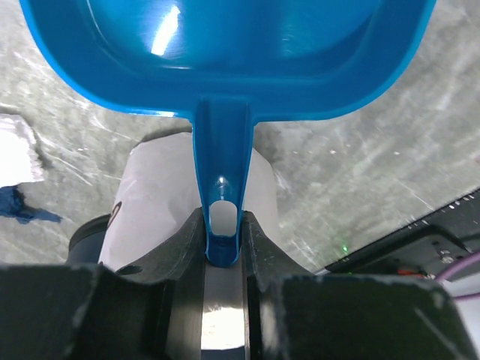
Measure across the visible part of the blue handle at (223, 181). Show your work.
Actual span ~ 1.8 cm
Endpoints: (198, 183), (246, 180)
Span in pixels = sqrt((246 - 198)**2 + (183 - 180)**2) = 48 px
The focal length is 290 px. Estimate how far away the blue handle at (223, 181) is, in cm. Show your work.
Depth = focal length * actual span / span in pixels = 290 * 1.8 / 48 = 10.9 cm
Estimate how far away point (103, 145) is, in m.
0.211
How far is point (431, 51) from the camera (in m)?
0.153
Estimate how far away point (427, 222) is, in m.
0.258
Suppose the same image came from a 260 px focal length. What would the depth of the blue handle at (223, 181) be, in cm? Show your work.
Depth = focal length * actual span / span in pixels = 260 * 1.8 / 48 = 9.8 cm
